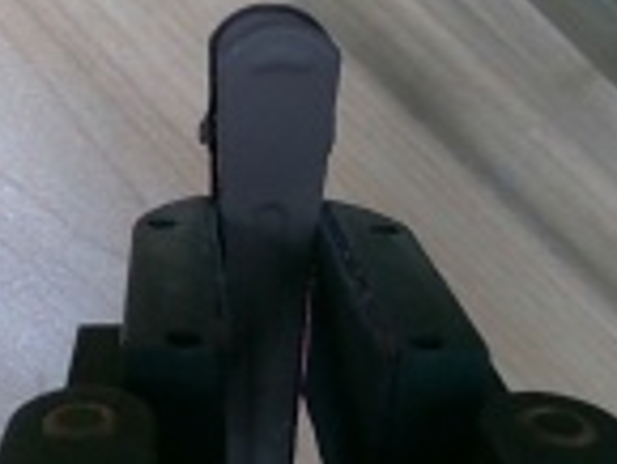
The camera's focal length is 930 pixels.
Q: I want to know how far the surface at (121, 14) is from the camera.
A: approximately 14.1 centimetres
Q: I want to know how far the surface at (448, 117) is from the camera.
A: approximately 15.0 centimetres
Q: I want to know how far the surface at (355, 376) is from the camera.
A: approximately 8.5 centimetres
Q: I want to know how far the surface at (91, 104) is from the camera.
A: approximately 14.3 centimetres
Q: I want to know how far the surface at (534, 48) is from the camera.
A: approximately 15.0 centimetres
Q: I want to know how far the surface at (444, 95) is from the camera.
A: approximately 14.9 centimetres
